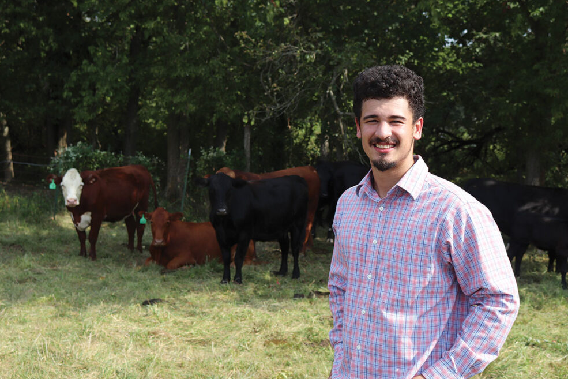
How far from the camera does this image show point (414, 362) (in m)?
1.84

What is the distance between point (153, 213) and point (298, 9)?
240 inches

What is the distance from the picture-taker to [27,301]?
6.30 meters

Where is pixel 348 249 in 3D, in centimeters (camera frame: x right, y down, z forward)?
(25, 23, 206)

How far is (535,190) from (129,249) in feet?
24.7

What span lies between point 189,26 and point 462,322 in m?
13.5

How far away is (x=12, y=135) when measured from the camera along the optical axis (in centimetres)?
2500

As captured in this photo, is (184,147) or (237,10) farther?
(184,147)

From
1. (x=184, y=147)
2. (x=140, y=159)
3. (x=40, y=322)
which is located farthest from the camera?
(x=184, y=147)

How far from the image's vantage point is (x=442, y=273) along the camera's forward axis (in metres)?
1.81

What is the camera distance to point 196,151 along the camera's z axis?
21.4 m

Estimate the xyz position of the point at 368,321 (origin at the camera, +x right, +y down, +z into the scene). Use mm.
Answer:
(309, 479, 1938)

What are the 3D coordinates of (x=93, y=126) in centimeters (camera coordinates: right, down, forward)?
(-700, -231, 1961)

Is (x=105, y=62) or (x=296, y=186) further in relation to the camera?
(x=105, y=62)

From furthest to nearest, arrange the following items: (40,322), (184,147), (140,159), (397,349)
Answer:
(184,147), (140,159), (40,322), (397,349)

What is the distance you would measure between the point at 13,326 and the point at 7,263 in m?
3.35

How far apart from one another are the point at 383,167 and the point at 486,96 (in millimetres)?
11562

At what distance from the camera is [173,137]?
646 inches

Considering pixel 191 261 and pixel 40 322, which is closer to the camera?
pixel 40 322

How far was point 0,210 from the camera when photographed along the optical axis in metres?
12.2

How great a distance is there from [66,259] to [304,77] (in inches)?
235

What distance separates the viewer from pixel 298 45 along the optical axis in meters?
10.9

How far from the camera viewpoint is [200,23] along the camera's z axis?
1439 centimetres
